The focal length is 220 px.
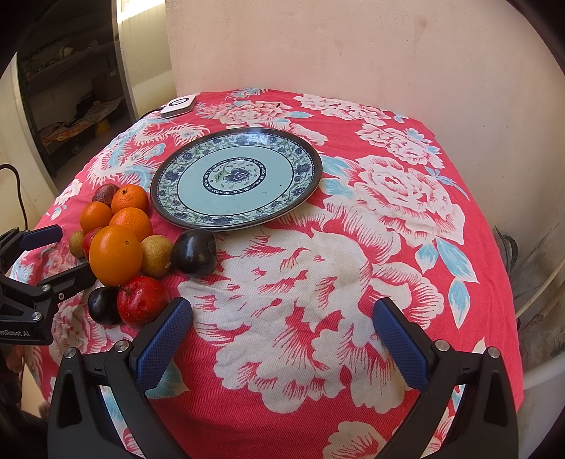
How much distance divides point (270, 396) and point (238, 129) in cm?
24.3

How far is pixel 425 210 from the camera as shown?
164 millimetres

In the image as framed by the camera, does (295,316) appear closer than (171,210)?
Yes

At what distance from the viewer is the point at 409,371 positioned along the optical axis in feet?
0.208

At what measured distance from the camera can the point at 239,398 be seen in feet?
0.269

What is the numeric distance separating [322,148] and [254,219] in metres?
0.132

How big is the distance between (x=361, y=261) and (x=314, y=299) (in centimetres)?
4.1

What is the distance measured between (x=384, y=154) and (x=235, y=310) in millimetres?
228

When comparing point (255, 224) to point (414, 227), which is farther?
point (414, 227)

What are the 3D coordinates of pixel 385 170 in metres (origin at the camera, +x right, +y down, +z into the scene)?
(0.107, -0.071, 0.202)

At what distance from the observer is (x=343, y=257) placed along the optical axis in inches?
5.28

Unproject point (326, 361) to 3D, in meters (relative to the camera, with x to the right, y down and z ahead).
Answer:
(0.021, 0.061, 0.094)

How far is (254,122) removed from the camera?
27.2 centimetres

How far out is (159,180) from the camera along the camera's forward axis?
168 millimetres

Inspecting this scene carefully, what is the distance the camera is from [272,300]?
0.379 ft

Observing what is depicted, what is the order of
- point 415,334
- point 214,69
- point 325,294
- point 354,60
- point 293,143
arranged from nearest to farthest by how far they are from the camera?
point 415,334, point 325,294, point 293,143, point 354,60, point 214,69

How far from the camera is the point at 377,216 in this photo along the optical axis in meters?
0.157

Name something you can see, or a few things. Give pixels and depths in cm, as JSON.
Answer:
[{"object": "empty blue patterned plate", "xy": [308, 166], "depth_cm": 18.0}]
